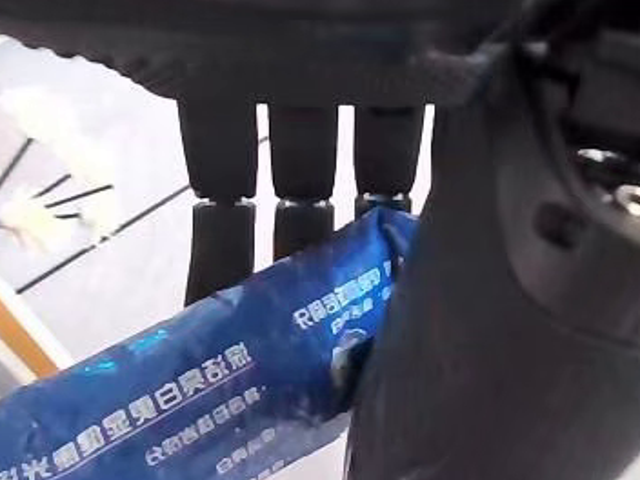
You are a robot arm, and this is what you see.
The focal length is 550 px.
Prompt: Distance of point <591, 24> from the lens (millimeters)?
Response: 49 millimeters

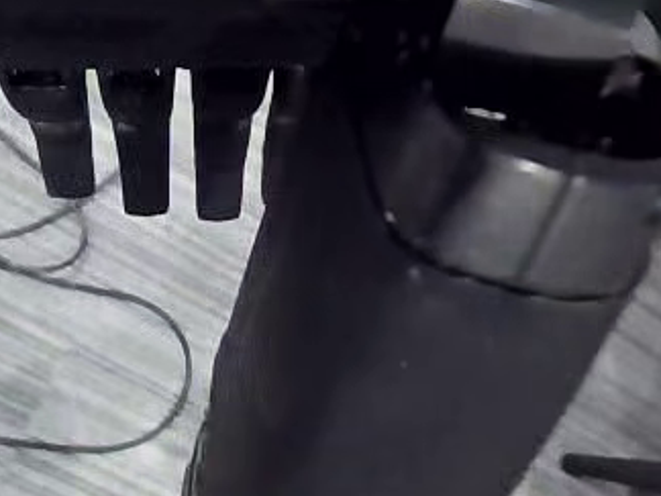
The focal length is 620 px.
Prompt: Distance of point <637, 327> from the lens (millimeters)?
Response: 940 millimeters

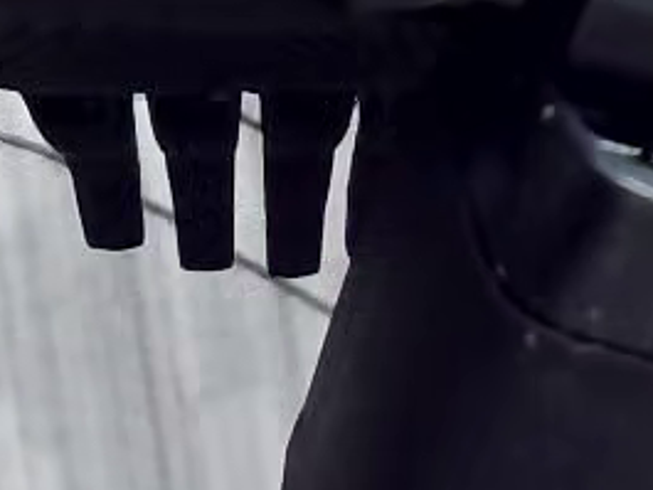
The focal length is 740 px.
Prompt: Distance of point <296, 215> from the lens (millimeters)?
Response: 162 millimeters

